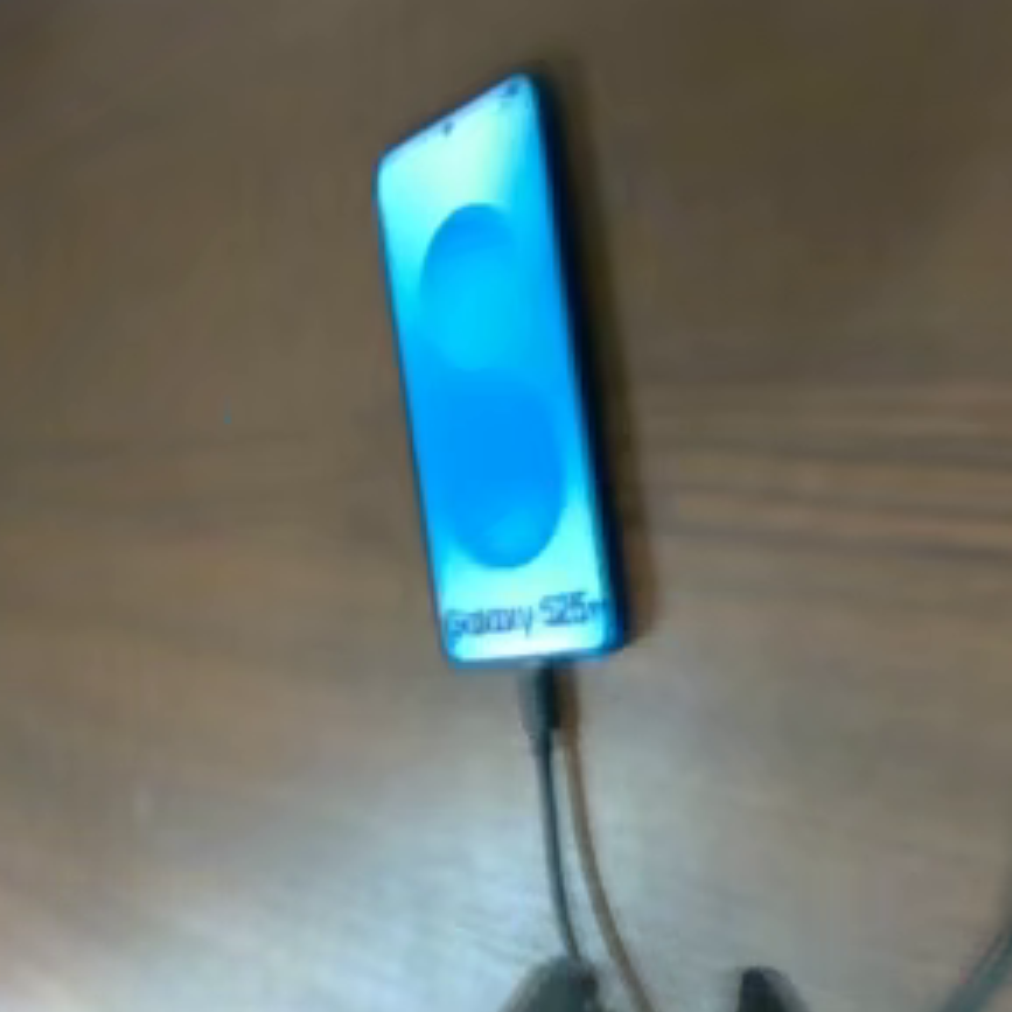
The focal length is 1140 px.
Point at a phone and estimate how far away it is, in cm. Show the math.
Pixel: (463, 180)
Edges: (456, 109), (535, 656)
Size in the image = √((535 - 456)² + (656 - 109)²) = 553 px
Real size ≈ 15.6 cm
Distance = focal length × real size / size in the image = 1140 × 15.6 / 553 = 32.2 cm
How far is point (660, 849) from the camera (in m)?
0.315
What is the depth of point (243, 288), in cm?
41.4
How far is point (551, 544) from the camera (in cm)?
31.5
